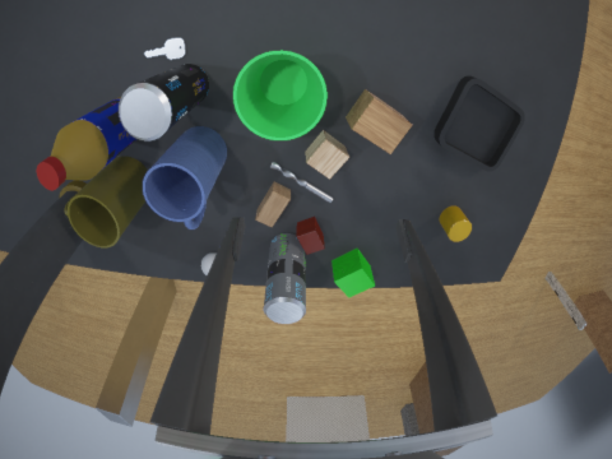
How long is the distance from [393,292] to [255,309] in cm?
83.2

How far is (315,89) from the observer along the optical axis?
0.298m

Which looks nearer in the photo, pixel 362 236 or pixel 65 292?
pixel 362 236

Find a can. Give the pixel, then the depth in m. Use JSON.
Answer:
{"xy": [162, 101], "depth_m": 0.221}

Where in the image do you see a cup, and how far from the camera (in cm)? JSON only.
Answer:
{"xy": [279, 94], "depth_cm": 34.4}

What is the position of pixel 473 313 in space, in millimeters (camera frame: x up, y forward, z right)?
(-625, 1991, 1209)

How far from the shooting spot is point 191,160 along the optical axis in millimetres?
295

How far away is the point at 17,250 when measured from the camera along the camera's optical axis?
0.885 feet

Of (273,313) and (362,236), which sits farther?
(362,236)

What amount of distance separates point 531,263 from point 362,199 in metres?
1.958

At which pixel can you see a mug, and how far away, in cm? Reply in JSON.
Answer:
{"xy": [177, 185], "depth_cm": 35.9}

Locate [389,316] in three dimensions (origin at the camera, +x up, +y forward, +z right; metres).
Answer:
(-0.574, 1.936, 0.542)

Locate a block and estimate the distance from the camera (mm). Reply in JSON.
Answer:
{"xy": [378, 121], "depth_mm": 321}

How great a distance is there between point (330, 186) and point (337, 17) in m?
0.222

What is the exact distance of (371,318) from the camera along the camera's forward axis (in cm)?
193.3

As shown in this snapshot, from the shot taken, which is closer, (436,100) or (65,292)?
(436,100)

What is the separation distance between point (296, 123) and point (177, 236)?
0.928 ft

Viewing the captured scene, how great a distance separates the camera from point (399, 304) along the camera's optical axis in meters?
1.861

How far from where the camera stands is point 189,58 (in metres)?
0.313

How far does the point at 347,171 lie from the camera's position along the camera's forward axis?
411 mm

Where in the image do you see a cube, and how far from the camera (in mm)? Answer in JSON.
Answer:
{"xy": [327, 154], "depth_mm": 357}

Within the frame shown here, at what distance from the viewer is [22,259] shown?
265 millimetres
